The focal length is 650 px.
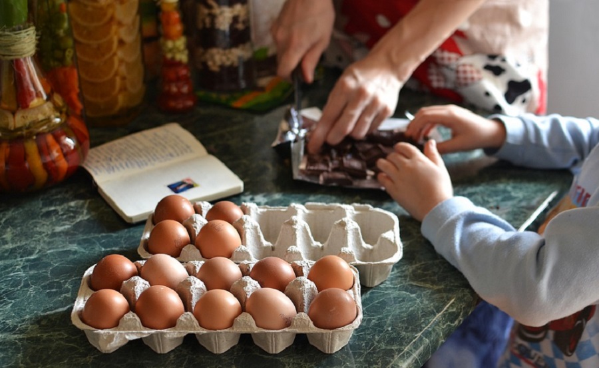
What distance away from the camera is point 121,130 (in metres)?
1.50

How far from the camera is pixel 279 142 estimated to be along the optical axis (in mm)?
1396

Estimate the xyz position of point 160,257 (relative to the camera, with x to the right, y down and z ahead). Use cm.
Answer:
(-20, 10, 93)

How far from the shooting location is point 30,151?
3.90 ft

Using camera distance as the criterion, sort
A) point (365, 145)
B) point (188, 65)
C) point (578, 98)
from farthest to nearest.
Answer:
point (578, 98)
point (188, 65)
point (365, 145)

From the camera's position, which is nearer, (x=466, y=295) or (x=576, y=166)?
(x=466, y=295)

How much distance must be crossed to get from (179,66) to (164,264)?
29.9 inches

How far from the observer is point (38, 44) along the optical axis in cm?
127

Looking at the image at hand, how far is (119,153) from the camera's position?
54.0 inches

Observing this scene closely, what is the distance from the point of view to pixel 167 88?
158 cm

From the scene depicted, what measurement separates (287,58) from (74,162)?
54cm

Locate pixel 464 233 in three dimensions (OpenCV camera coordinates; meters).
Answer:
(0.27, 0.08, 1.08)

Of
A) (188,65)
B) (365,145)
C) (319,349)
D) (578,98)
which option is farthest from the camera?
(578,98)

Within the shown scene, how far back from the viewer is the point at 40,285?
1.01 m

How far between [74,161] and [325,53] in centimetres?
85

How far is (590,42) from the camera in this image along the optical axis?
2037mm

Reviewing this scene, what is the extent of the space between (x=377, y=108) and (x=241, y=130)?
0.34 meters

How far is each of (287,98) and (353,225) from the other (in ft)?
2.29

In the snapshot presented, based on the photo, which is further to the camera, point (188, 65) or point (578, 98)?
point (578, 98)

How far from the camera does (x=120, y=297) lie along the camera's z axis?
86cm

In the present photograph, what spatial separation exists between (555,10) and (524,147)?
35.6 inches

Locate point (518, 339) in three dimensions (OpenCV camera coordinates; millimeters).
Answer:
(412, 292, 1231)

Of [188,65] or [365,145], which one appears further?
[188,65]
